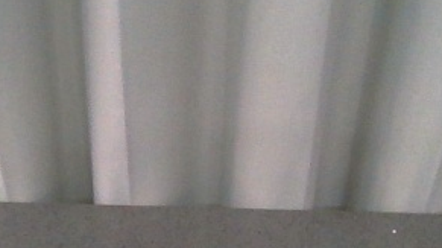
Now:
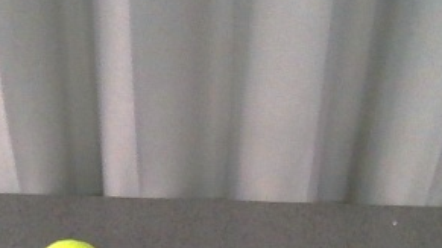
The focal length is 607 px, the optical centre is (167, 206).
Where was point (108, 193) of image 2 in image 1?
[98, 201]
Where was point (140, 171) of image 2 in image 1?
[131, 177]
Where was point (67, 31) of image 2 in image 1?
[54, 34]
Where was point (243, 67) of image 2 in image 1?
[238, 71]
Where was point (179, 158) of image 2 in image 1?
[172, 165]
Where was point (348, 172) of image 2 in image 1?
[346, 178]
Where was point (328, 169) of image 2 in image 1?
[325, 175]
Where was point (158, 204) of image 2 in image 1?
[150, 212]
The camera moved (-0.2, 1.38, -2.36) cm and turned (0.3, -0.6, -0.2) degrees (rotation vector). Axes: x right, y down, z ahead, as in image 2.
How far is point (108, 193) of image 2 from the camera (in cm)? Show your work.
In image 1: (98, 201)
Lens distortion: small
Without the rotation = (98, 201) rotated by (-0.3, 0.6, 0.2) degrees = (104, 204)
Parallax in y = 204 − 193 = 11 px
Pixels from centre = 204 − 206 = -2 px
Depth = (focal length × move down − pixels from centre × move ahead) ÷ parallax = (607 × 1.38 − (-2) × (-2.36)) ÷ 11 = (837.66 − 4.72) ÷ 11 = 832.94 ÷ 11 = 75.7 cm
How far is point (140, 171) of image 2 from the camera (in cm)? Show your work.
In image 1: (131, 177)
Lens distortion: small
Without the rotation = (131, 177) rotated by (-0.3, 0.6, 0.2) degrees = (137, 180)
Parallax in y = 180 − 171 = 9 px, too small to triangulate
Depth ≈ 71.4 cm
